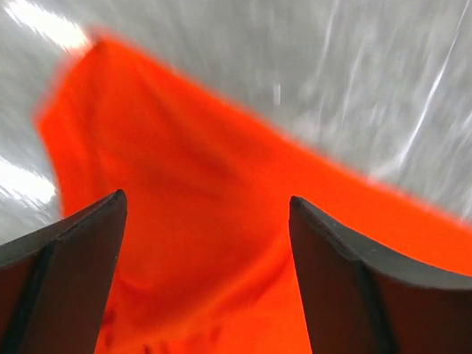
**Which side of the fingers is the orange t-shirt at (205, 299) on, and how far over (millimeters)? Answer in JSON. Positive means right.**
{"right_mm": -6}

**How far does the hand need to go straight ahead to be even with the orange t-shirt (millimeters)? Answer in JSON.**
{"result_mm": 11}

